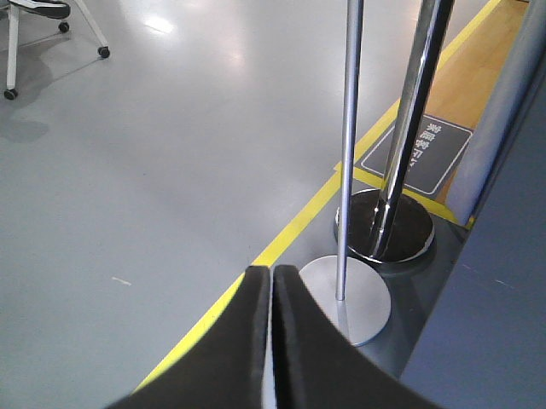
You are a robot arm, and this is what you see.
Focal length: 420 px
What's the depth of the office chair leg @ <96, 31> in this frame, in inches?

Its depth is about 88.7 in.

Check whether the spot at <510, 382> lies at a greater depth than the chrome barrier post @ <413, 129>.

No

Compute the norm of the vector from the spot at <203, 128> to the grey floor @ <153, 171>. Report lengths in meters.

Somewhere around 0.290 m.

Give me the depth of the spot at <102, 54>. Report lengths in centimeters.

217.2 cm or so.

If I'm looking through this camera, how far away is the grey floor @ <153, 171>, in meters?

About 1.550 m.

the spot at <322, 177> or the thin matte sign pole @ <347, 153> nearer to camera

The thin matte sign pole @ <347, 153>, by the look of it.

